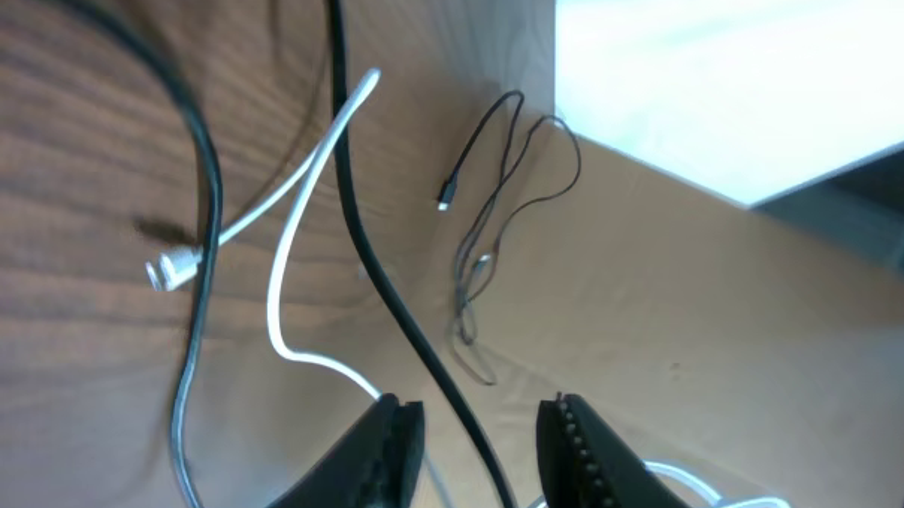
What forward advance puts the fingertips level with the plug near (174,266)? ~7.8 cm
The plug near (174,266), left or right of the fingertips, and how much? left 10.7 cm
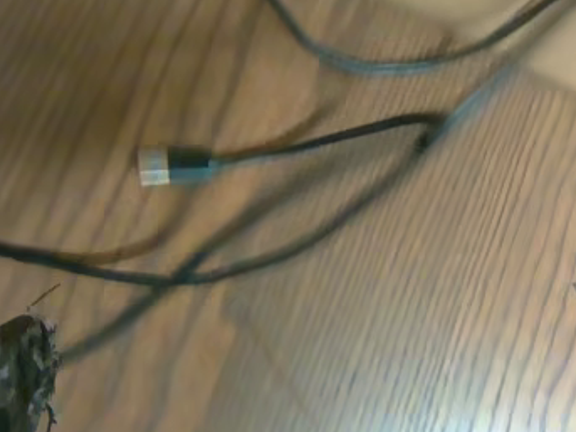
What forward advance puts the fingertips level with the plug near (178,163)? ~16.4 cm
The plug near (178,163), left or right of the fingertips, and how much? left 6.5 cm
